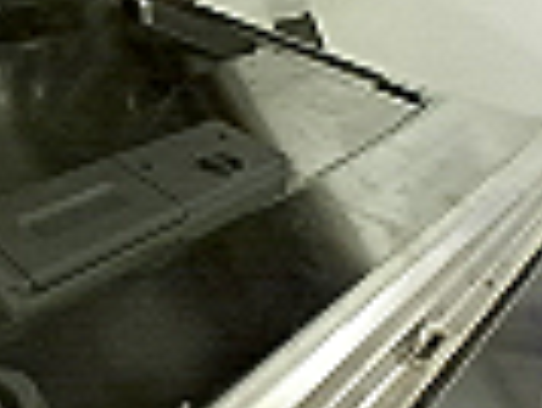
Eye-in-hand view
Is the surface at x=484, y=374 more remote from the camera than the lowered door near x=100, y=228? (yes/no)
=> yes
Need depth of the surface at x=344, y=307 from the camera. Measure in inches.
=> Roughly 10.1in from the viewpoint.
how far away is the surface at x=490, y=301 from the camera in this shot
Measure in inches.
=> About 13.3in from the camera.
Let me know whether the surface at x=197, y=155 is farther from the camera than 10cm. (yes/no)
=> yes
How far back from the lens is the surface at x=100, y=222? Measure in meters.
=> Around 0.280m.
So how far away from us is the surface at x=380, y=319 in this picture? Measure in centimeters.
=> Depth: 26.5cm.
